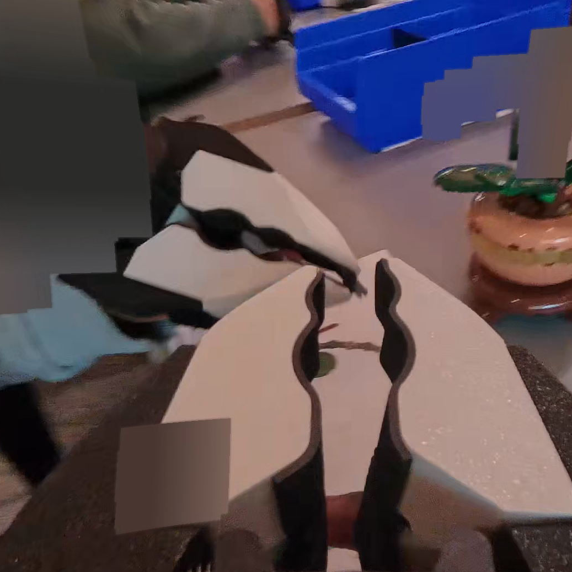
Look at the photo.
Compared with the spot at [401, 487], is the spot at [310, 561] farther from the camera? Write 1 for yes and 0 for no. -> 1
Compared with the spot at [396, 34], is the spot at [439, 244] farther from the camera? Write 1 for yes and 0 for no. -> 0
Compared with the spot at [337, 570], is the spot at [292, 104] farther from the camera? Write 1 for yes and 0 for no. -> 1
